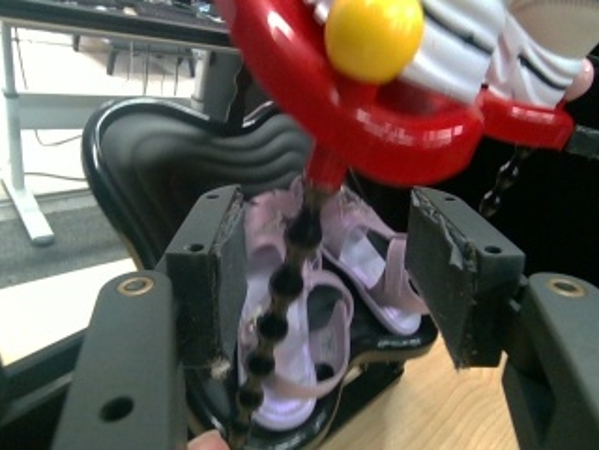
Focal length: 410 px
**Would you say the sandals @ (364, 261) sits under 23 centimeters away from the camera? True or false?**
False.

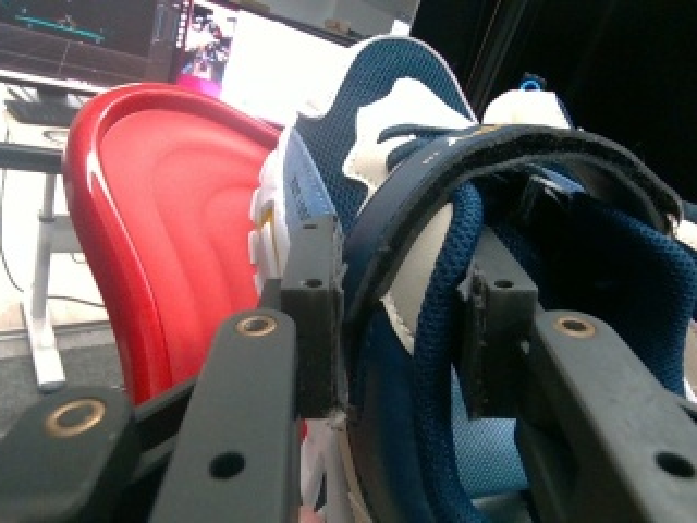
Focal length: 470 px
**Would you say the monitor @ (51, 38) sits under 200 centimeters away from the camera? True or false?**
True.

